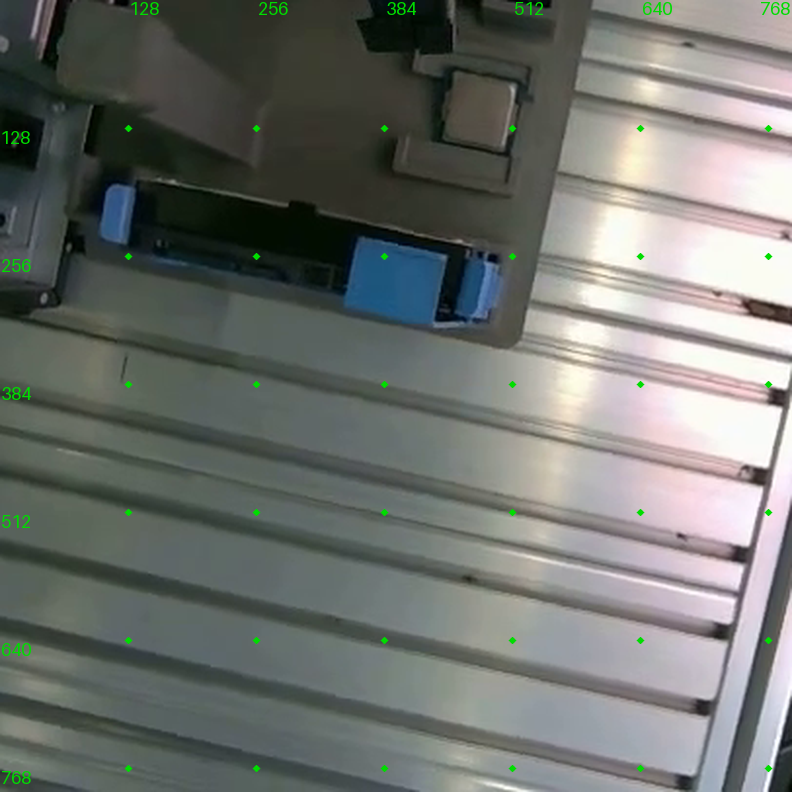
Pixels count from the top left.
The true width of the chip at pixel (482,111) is three centimetres.
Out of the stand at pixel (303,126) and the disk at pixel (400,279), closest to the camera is the disk.
